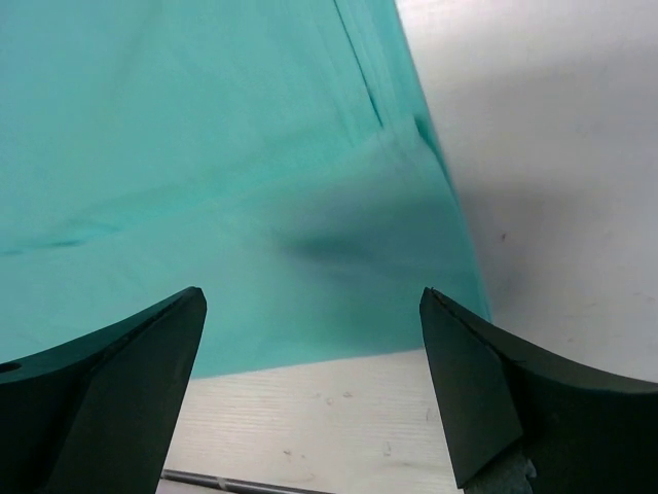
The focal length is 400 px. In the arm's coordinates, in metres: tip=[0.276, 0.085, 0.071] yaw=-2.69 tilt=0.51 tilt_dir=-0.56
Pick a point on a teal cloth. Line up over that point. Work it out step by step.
Teal cloth: pixel (239, 149)
Going straight down, the gripper lands at: (350, 235)
Gap right in the image: about -0.055 m
Gap up in the image: about 0.039 m
Image right, in the arm's axes = (cos(yaw), sin(yaw)) = (cos(-2.69), sin(-2.69)) = (-0.900, -0.436)
Image up, in the arm's axes = (-sin(yaw), cos(yaw)) = (0.436, -0.900)
Move = gap right * image right + gap up * image up = -0.055 * (-0.900, -0.436) + 0.039 * (0.436, -0.900) = (0.067, -0.011) m
New position = tip + move = (0.276, 0.085) + (0.067, -0.011) = (0.343, 0.074) m
Distance to move = sqrt(0.067^2 + (-0.011)^2) = 0.068 m
Lined up already (within 0.02 m)? 0.068 >= 0.02, so no
